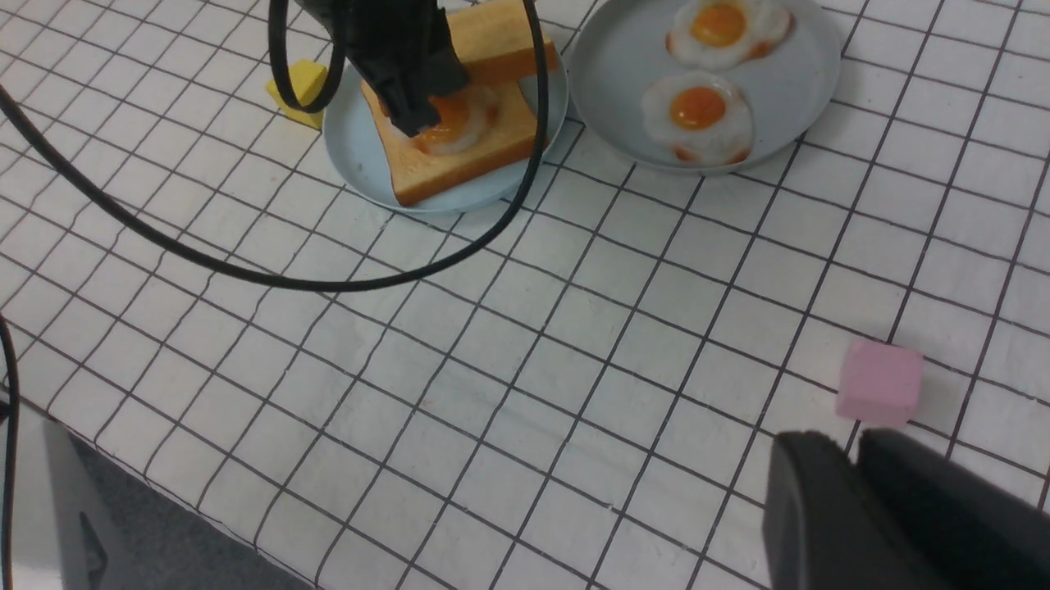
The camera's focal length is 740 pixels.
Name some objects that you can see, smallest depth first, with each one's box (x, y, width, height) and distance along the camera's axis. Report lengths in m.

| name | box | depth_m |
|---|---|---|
| pink block | [836, 341, 87, 87] | 0.394 |
| fried egg | [641, 70, 112, 96] | 0.518 |
| fried egg | [666, 0, 127, 71] | 0.548 |
| gray plate | [568, 0, 272, 174] | 0.564 |

